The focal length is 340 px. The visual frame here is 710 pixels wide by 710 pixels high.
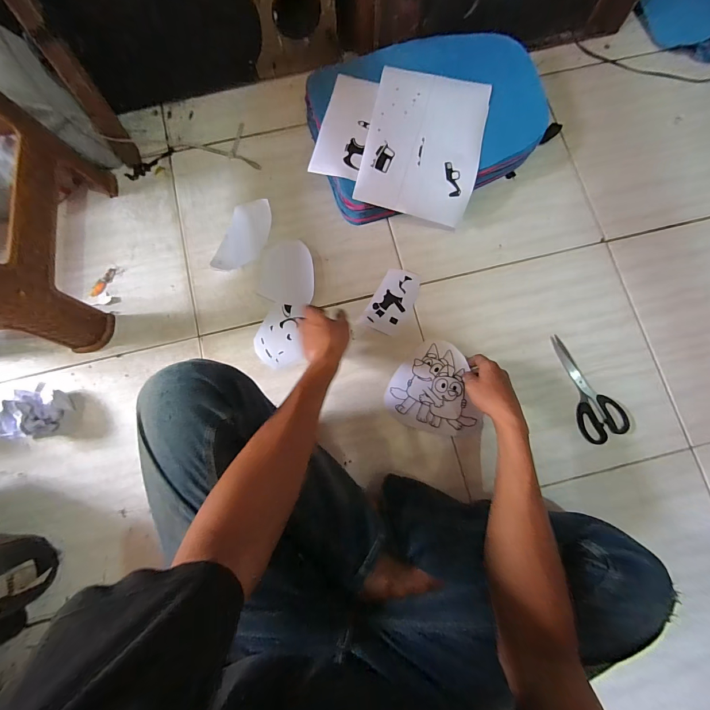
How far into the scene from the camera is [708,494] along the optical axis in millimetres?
554

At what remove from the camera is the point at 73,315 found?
0.548m

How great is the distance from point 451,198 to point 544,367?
13.86 inches

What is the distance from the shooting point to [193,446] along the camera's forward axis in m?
0.357

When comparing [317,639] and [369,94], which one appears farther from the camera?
[369,94]

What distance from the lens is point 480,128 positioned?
62.5 centimetres

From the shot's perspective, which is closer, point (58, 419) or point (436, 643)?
point (436, 643)

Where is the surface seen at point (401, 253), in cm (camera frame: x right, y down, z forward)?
(9.0, -19.7, 65.5)

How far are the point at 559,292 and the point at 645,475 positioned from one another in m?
0.345

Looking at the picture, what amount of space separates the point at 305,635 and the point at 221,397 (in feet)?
0.969

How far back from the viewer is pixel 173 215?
0.658 meters

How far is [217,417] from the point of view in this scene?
1.205ft

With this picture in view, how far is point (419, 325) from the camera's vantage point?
2.049 ft

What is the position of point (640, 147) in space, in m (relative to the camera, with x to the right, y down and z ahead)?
(0.605, -0.438, 0.713)

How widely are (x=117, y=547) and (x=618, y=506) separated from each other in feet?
2.718

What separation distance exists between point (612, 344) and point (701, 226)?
0.968ft

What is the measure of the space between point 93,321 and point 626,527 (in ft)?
3.146

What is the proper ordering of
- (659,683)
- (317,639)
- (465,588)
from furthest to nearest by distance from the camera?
(659,683), (465,588), (317,639)

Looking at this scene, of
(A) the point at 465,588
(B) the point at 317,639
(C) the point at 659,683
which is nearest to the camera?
(B) the point at 317,639

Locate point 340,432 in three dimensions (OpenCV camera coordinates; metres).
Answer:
(-0.025, 0.135, 0.585)

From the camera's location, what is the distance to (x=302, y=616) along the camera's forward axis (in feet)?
1.314

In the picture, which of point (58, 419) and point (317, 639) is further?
point (58, 419)

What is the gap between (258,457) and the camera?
13.58 inches
